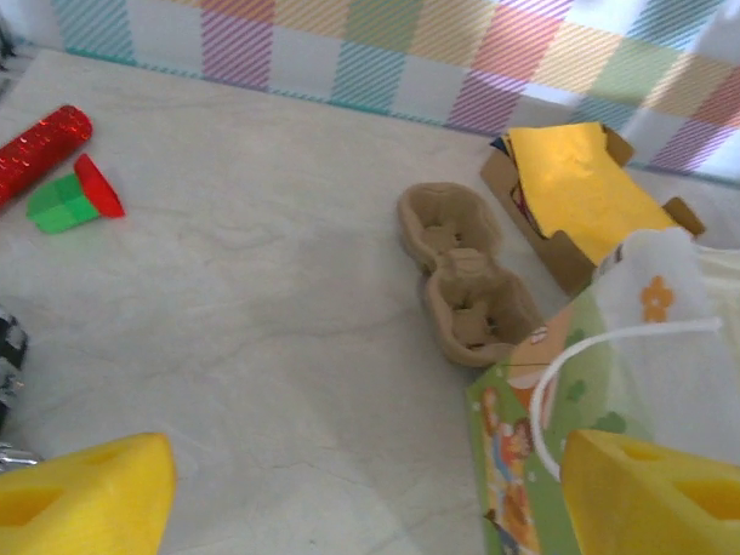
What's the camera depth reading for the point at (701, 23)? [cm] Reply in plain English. Around 59.7 cm.
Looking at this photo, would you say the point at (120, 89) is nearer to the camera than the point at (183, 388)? No.
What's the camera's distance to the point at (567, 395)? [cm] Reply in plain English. 30.5 cm, roughly.
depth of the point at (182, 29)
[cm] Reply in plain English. About 59.2 cm from the camera.
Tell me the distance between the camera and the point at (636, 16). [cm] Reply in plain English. I'd estimate 58.8 cm.
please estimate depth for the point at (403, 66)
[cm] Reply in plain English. Looks like 63.6 cm.
